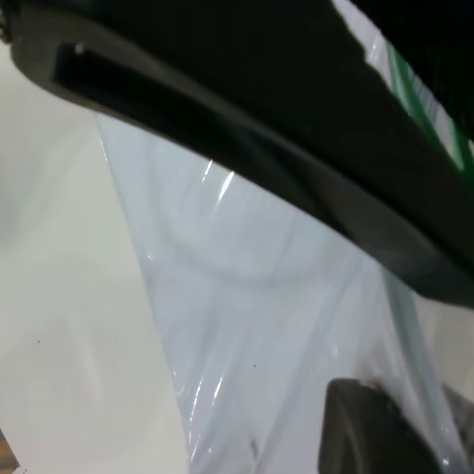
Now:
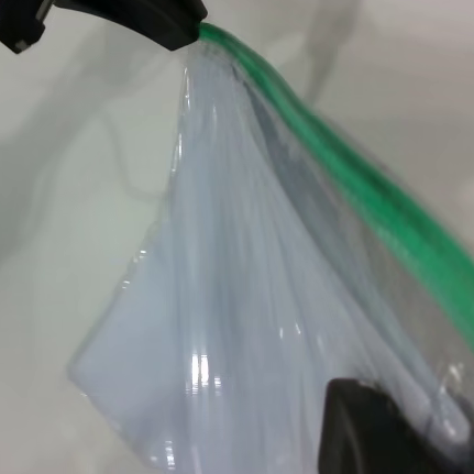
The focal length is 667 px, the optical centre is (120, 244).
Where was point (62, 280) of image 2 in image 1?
[52, 156]
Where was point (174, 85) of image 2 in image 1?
out of view
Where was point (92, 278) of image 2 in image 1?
[87, 152]
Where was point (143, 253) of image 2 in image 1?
hidden
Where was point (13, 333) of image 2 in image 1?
[0, 216]
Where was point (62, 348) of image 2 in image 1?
[55, 231]
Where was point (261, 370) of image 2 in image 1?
[284, 249]
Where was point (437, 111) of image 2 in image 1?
out of view
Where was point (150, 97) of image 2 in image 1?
out of view
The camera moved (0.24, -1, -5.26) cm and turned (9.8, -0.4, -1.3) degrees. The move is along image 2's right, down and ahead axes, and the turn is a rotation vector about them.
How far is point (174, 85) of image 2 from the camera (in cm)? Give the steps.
Same point in image 1: out of view, so can't triangulate
Depth by eye ≈ 44.9 cm
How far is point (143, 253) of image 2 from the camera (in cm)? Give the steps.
Same point in image 1: hidden, so can't triangulate
Depth by eye ≈ 42.4 cm
